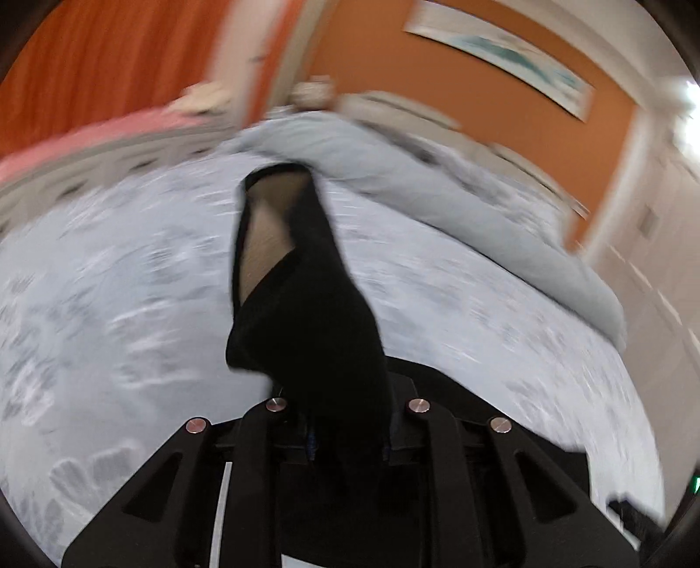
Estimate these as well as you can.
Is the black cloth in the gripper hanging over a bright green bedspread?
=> No, the bedspread is pale grey with a floral pattern, not bright green.
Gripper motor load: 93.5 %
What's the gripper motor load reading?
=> The gripper motor load is 93.5 %.
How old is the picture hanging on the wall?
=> I can't tell its age from a photo.
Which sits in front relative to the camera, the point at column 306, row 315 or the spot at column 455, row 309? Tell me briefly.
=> The point at column 306, row 315 is closer.
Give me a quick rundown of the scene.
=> A black gripper is holding up part of a black fabric item over a bed with a light floral cover. Behind it are a rolled or folded light grey-blue cover, pillows and an orange wall with a long framed picture. There are orange curtains on the left and pale cupboard-like doors on the right.
